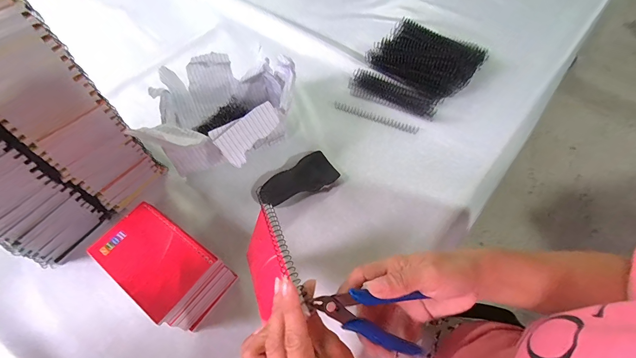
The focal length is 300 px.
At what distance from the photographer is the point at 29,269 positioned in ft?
1.354

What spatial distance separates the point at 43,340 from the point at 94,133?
0.839 feet

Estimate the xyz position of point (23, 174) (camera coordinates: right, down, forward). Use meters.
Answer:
(-0.329, -0.005, 0.339)

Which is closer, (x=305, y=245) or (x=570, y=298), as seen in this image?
(x=570, y=298)

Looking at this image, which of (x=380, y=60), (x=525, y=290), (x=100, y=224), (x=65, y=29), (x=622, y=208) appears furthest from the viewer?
(x=622, y=208)

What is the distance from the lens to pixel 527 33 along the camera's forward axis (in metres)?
0.820

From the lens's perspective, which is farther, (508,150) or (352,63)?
(352,63)

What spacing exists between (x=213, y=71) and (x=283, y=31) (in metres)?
0.254

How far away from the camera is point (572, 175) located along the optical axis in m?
1.312

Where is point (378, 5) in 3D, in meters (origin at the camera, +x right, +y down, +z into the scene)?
(0.145, -0.416, 0.729)

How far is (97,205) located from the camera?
0.427 m

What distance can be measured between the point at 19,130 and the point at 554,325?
1.783ft

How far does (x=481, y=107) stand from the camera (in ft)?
1.770

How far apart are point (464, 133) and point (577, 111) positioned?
1.297 meters

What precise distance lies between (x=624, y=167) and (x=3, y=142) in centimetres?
192.9

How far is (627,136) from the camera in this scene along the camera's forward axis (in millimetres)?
1365

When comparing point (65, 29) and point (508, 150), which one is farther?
point (65, 29)

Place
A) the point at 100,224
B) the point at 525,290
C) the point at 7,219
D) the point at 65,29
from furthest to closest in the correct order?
1. the point at 65,29
2. the point at 100,224
3. the point at 7,219
4. the point at 525,290

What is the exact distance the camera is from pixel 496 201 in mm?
1274

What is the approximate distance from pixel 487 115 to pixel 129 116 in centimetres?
65.3

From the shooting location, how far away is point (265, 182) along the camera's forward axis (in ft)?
1.498

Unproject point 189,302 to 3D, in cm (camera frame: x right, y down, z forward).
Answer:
(-14.5, 13.9, 34.2)

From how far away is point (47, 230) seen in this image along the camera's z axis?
1.279ft
